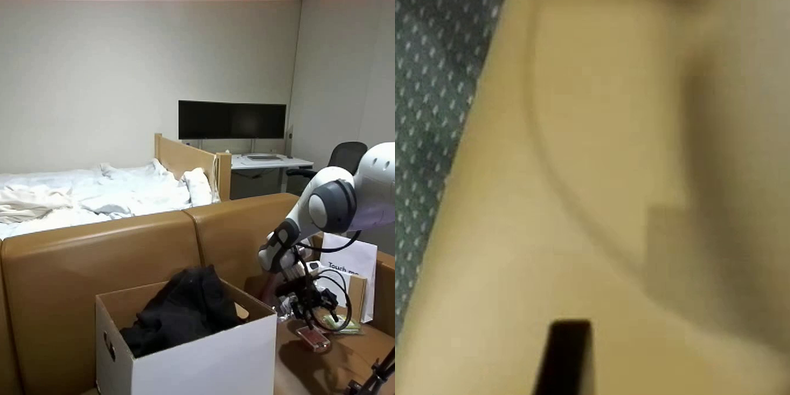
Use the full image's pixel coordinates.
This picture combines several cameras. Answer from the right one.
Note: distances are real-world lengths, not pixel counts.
Input: dist point (740, 150) to point (738, 365)? No need to be exact. Tell me briefly.
Output: Best guess: 7 cm.
Input: Compute the depth of point (454, 288) in camera coordinates. No need to be exact. Tell me briefly.
Output: Estimated at 38 cm.
Input: From point (517, 394), how far is point (755, 144)? No need to be exact. Answer in a sentence.
Output: It comes to 15 cm.
Input: Which is farther away in this picture, point (740, 150) or point (517, 394)? Tell me briefly.
Output: Looks like point (517, 394).
Input: Which is at less depth: point (738, 365) or point (450, 387)? Tell me briefly.
Output: Going with point (738, 365).
Input: If you stretched a string from point (454, 288) straight to point (450, 387), how long would it be? No need to be exact. Answer in a sentence.
Output: I'd say 4 cm.
Input: Say the depth of point (432, 354). No need to be exact. Tell me briefly.
Output: Around 39 cm.
Input: Quick sanity check: point (755, 144) more than 60 cm out from the camera?
Output: Nope.
